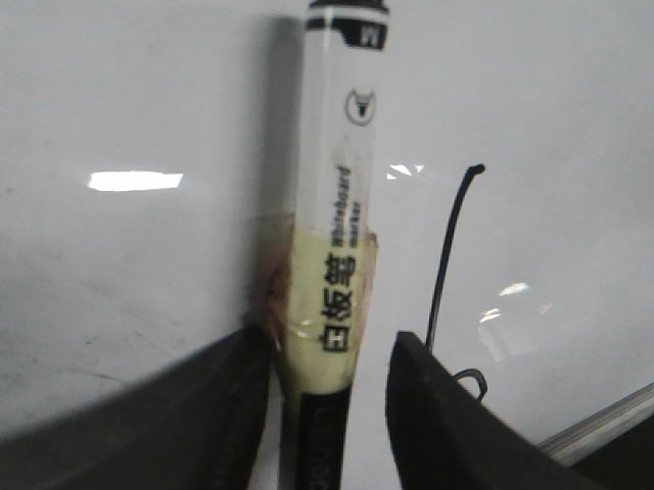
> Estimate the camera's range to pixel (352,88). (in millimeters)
84 millimeters
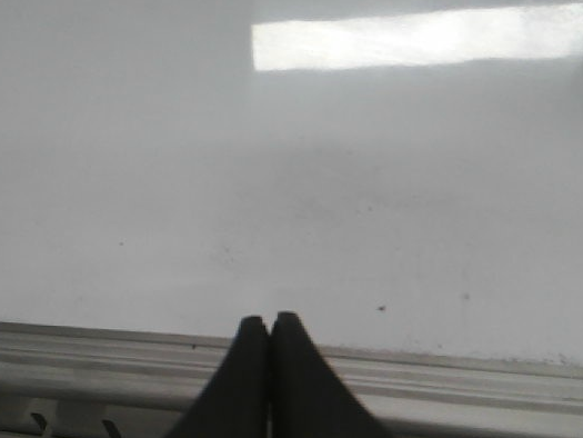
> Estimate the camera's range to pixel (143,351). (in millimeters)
168 millimeters
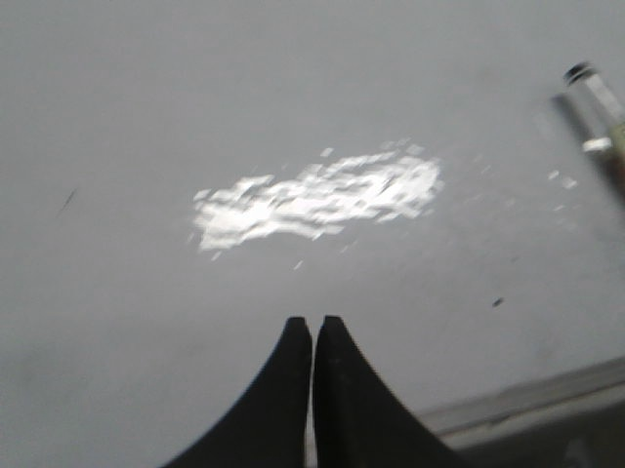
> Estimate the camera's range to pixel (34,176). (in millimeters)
226 millimeters
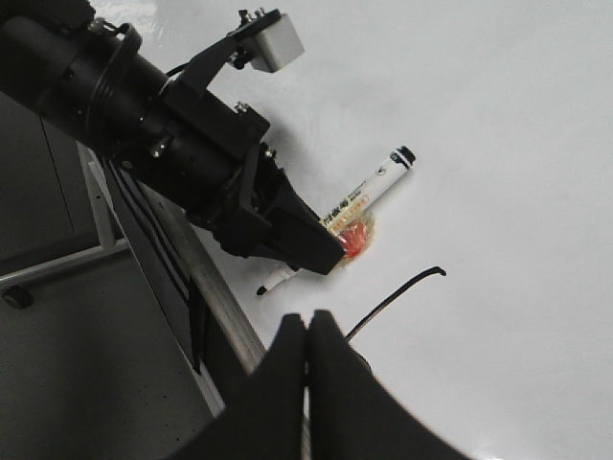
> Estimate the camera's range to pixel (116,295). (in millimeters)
1510 millimeters
